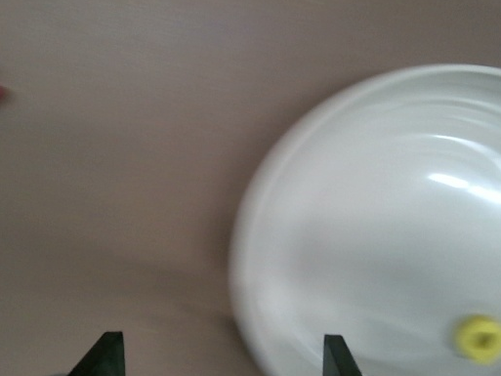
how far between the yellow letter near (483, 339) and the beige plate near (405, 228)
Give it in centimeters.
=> 7.8cm
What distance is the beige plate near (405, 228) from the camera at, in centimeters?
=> 20.3cm
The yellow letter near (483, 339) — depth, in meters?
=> 0.208m
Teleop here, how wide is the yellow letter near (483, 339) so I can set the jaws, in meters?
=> 0.028m
